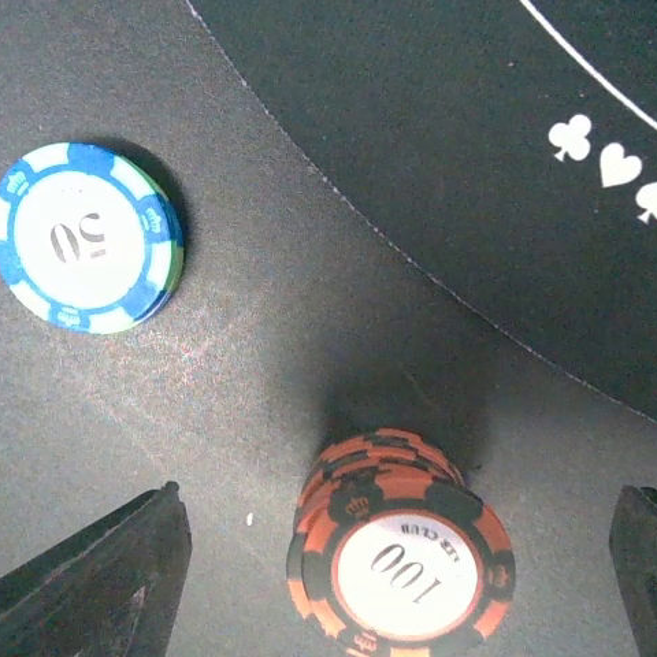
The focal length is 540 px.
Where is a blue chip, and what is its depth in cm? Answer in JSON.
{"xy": [84, 232], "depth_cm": 11.2}
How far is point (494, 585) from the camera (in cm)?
9.8
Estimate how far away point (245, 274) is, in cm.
11.9
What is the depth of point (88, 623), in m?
0.067
